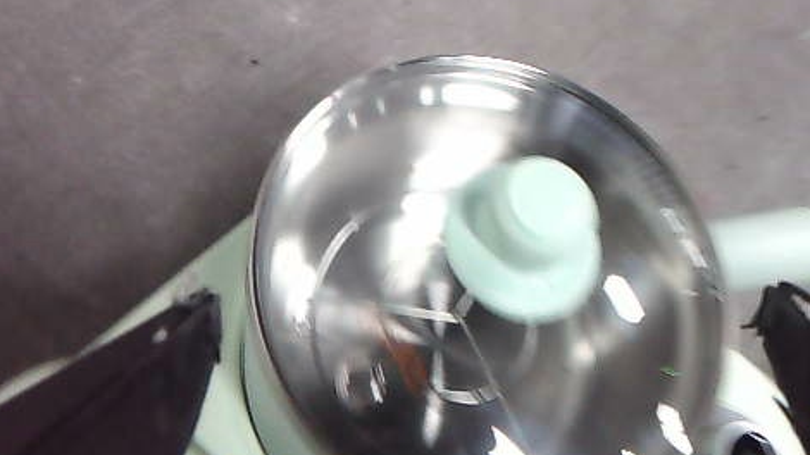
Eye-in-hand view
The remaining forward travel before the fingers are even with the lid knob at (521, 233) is 3.5 in.
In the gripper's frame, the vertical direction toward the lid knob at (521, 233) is down.
